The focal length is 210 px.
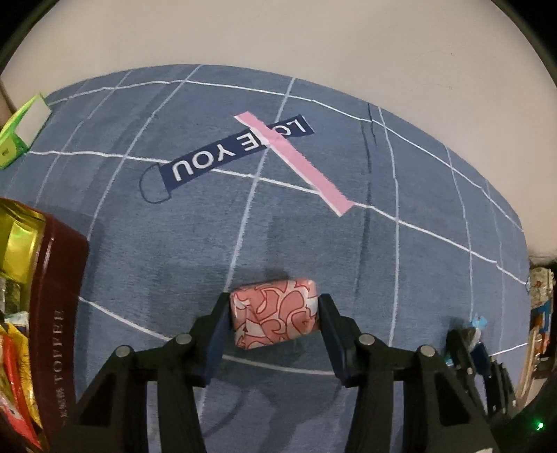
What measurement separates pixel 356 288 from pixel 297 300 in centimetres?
5.7

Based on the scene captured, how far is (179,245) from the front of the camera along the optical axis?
0.439 feet

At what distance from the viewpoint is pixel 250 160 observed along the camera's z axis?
0.530 feet

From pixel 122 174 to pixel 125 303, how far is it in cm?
10.7

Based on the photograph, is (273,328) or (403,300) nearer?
(273,328)

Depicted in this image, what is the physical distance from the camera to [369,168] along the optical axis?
0.583 ft

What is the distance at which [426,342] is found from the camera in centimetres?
13.4

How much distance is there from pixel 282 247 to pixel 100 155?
197 millimetres

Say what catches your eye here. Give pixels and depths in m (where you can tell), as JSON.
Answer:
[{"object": "green carton", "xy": [17, 136]}, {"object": "navy strap reading LOVE YOU", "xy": [240, 150], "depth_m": 0.164}, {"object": "dark red box lettered TOFFEE", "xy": [57, 331]}, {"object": "small pink-and-white patterned wrapped block", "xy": [275, 314], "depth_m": 0.104}]

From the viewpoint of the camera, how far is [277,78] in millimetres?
208

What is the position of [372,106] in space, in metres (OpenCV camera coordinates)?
(0.128, -0.175, 0.218)

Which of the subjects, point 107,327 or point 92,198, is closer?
point 107,327

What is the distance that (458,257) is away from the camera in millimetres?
166

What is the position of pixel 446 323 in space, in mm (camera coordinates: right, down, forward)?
(162, 79, 142)

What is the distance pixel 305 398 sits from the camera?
0.112 m

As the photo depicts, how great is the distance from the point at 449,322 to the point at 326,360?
0.134 metres

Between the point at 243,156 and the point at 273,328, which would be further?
the point at 243,156

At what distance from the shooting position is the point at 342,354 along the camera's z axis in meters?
0.069
